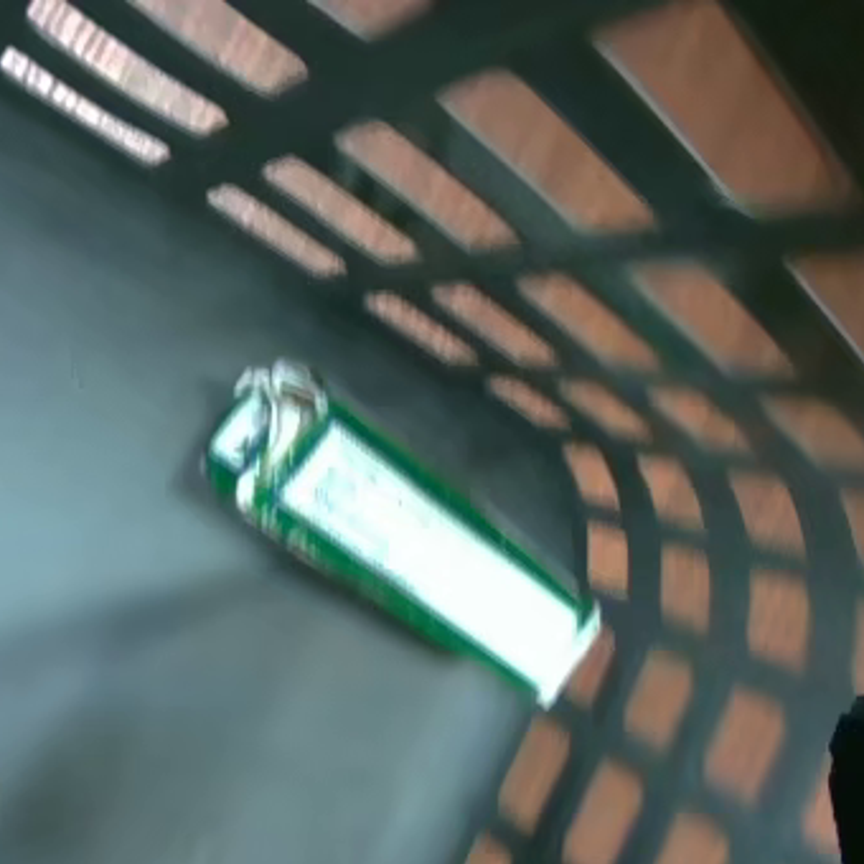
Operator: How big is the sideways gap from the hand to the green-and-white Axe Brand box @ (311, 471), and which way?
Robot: Left 1.8 centimetres
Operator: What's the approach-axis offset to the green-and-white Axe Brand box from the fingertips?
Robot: 6.6 centimetres
